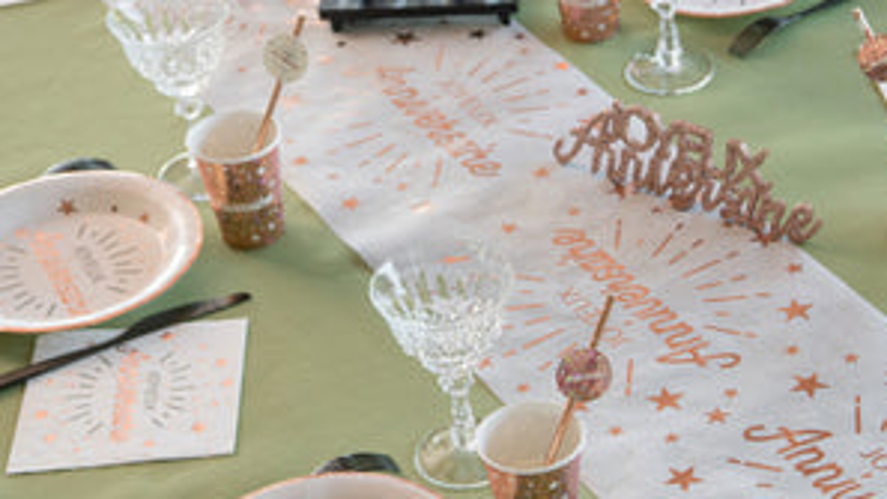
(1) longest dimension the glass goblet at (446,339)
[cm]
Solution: 17 cm.
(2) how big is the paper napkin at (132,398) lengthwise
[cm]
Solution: 17 cm.
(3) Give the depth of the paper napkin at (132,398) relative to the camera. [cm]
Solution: 180 cm.
